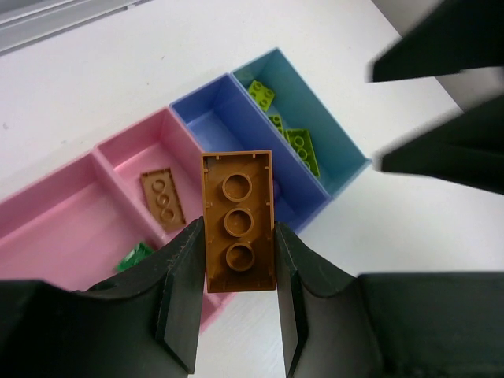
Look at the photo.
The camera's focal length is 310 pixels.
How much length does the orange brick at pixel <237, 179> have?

The longest side of the orange brick at pixel <237, 179> is approximately 62 mm.

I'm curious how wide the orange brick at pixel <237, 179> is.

For the orange brick at pixel <237, 179>, the width is 31 mm.

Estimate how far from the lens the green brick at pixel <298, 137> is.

From the lens, the green brick at pixel <298, 137> is about 374 mm away.

